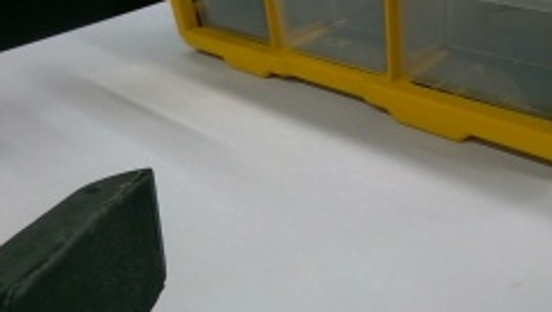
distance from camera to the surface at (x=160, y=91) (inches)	18
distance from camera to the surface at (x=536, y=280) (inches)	8
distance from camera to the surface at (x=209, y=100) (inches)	16
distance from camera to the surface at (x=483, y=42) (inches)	11
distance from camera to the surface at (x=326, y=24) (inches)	15
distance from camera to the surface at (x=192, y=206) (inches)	12
